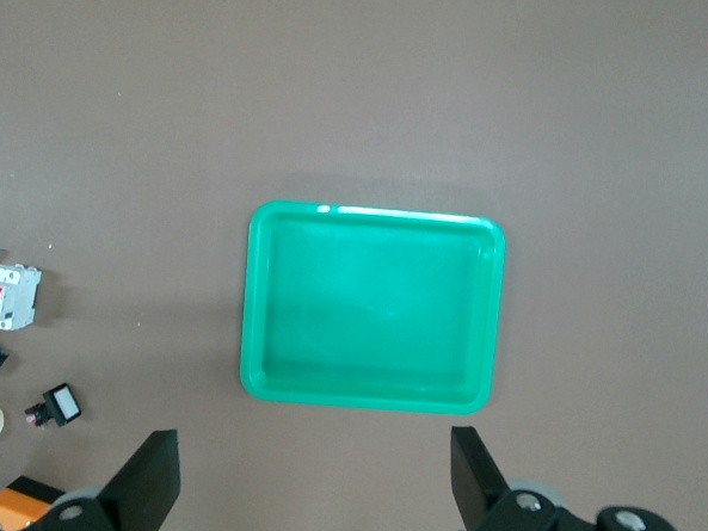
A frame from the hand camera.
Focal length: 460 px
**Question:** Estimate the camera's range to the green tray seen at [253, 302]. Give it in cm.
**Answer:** The depth is 60.4 centimeters.

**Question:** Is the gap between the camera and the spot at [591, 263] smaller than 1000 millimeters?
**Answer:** yep

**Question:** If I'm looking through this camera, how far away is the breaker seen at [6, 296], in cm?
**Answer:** Close to 56.0 centimeters.

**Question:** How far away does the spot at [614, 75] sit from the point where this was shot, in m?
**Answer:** About 0.618 meters from the camera.

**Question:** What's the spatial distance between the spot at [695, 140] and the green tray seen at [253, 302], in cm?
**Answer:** ~63.0 centimeters

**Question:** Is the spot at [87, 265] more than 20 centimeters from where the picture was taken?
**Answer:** yep

